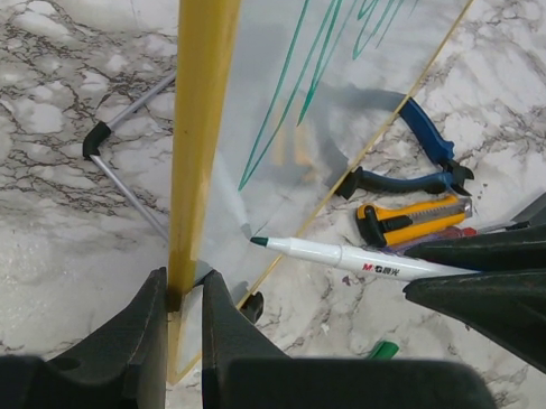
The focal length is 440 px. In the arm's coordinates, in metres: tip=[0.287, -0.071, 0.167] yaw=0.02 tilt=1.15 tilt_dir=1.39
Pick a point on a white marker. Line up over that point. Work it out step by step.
White marker: at (352, 259)
Spot straight below the gripper: (102, 304)
Error right in the image: about 0.066 m
Error up in the image: about 0.011 m
Image right, in the arm's axes = (cos(yaw), sin(yaw)) = (cos(0.02), sin(0.02)) = (1.000, 0.020)
Image up, in the arm's axes = (-sin(yaw), cos(yaw)) = (-0.020, 1.000)
Move = error right * image right + error up * image up = 0.066 * (1.000, 0.020) + 0.011 * (-0.020, 1.000) = (0.066, 0.012) m
New position = tip + move = (0.287, -0.071) + (0.066, 0.012) = (0.353, -0.059) m
Length of the move = sqrt(0.066^2 + 0.012^2) = 0.067 m
Already lined up (within 0.02 m)? 0.067 >= 0.02, so no
